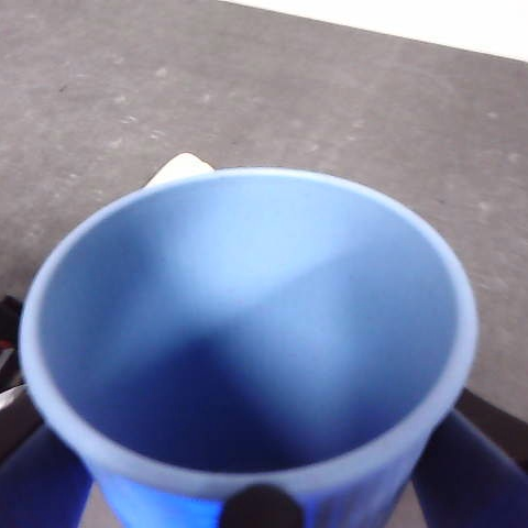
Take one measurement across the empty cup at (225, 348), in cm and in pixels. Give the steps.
True size ≈ 6.7 cm
Edge pixels: (20, 348), (475, 348)
Apparent size = 475 − 20 = 455 px
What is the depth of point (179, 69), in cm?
62.2
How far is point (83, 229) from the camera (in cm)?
9.4
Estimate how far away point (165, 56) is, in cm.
64.2
